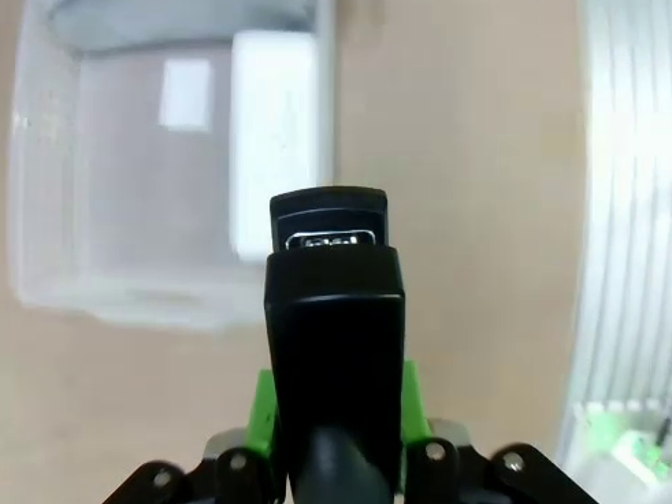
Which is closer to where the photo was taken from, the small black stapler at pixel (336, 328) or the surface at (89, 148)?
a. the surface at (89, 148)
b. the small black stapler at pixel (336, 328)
b.
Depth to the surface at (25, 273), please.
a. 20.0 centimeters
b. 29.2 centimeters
b.
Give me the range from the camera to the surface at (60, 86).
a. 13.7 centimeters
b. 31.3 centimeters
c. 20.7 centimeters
b.
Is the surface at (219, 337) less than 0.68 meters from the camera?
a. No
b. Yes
b.
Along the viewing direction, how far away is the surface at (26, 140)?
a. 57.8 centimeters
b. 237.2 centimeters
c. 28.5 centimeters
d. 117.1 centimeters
c.
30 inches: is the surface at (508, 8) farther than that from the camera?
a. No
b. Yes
a.
